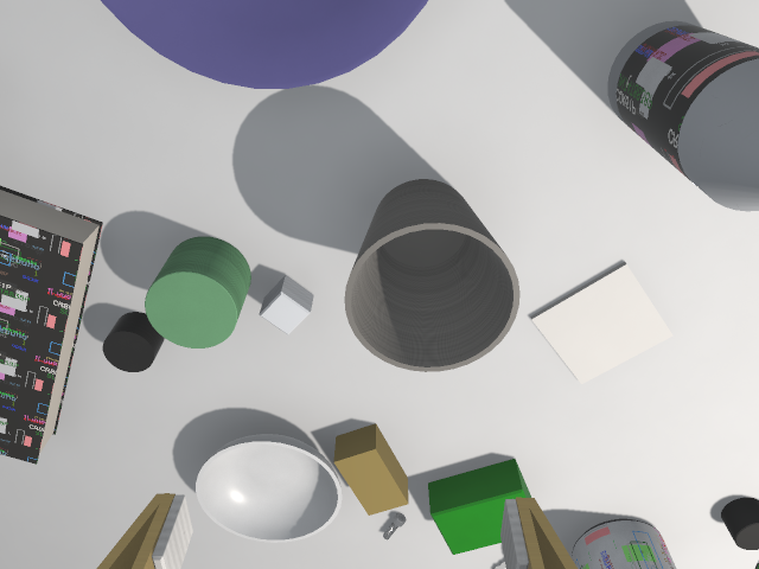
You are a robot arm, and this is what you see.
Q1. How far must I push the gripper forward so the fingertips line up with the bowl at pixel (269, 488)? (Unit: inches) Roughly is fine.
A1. 10

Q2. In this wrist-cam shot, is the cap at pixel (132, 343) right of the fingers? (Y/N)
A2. N.

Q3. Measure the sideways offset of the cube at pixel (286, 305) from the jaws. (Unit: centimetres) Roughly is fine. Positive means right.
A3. -5

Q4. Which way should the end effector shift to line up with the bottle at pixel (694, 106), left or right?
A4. right

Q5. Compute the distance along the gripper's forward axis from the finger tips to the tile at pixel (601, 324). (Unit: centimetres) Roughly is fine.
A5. 25

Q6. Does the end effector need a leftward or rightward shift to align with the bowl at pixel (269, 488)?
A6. left

